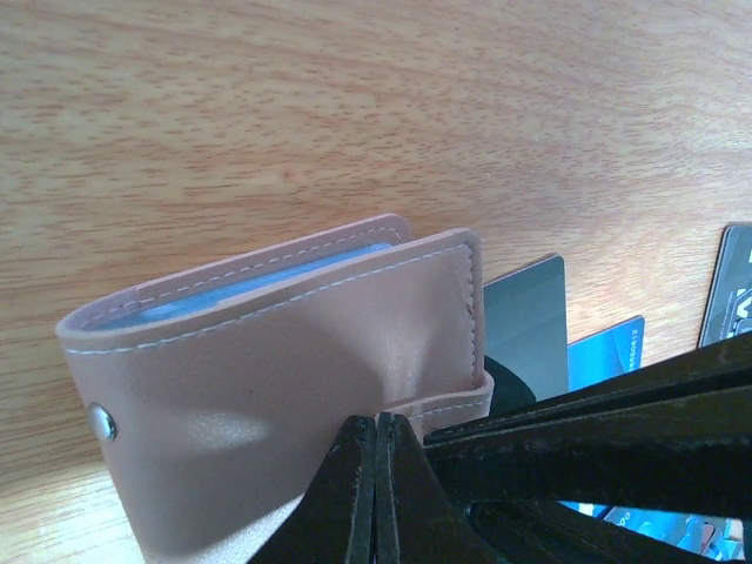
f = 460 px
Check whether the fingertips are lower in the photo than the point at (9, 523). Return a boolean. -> false
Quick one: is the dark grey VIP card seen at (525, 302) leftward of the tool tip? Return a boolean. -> false
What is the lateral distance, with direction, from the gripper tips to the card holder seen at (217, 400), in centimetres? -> left 2.8
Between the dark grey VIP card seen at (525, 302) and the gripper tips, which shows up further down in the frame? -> the gripper tips
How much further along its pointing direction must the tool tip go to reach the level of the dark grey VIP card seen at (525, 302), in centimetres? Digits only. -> 4.8
